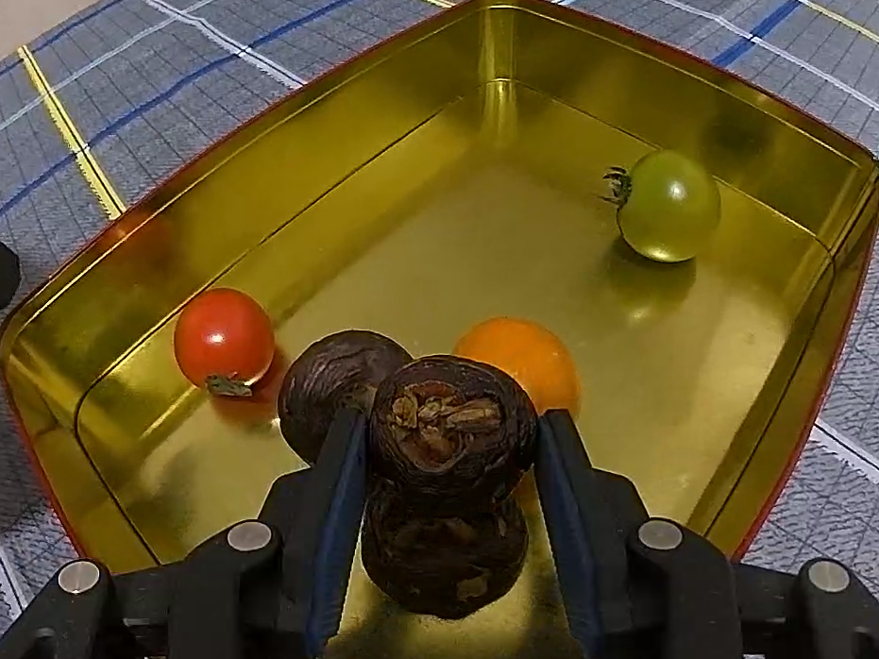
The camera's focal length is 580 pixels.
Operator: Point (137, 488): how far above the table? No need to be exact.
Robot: It's 0in up.
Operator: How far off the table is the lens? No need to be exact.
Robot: The camera is at 6in.
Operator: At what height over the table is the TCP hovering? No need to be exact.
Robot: The tips are 1in up.
